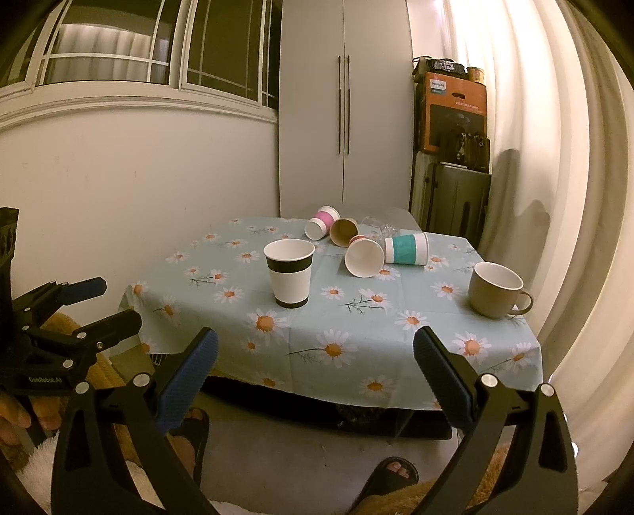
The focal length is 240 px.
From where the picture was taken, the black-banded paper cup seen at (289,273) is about 34 cm away.
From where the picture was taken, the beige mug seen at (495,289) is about 30 cm away.
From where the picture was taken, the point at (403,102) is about 136 cm away.
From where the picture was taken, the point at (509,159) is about 81 cm away.
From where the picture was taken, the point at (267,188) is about 174 cm away.
